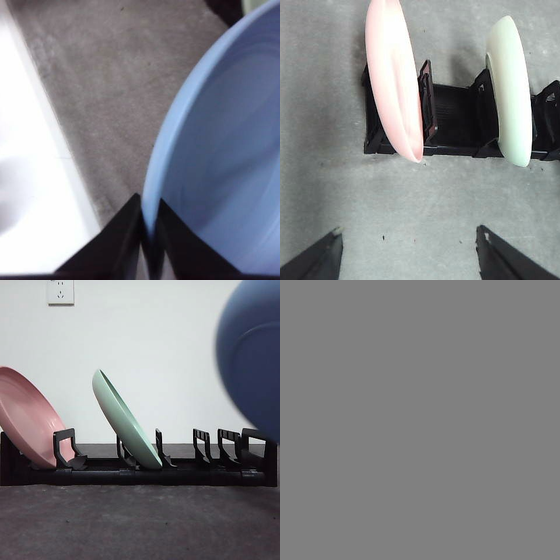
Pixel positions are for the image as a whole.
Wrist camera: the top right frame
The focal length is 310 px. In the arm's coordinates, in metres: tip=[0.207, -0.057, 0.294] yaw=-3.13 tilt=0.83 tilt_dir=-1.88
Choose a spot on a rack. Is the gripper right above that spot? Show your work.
Rack: pixel (459, 124)
Where the gripper would land: (336, 279)
Gap right in the image ~ 0.163 m
Gap up in the image ~ 0.224 m
Image right, in the arm's axes = (cos(yaw), sin(yaw)) = (cos(-3.13), sin(-3.13)) = (-1.000, -0.012)
Image up, in the arm's axes = (-sin(yaw), cos(yaw)) = (0.012, -1.000)
Move = gap right * image right + gap up * image up = 0.163 * (-1.000, -0.012) + 0.224 * (0.012, -1.000) = (-0.160, -0.226) m
New position = tip + move = (0.207, -0.057) + (-0.160, -0.226) = (0.047, -0.283) m
Length of the move = sqrt((-0.160)**2 + (-0.226)**2) = 0.277 m
Lined up (within 0.02 m)? 0.277 >= 0.02, so no
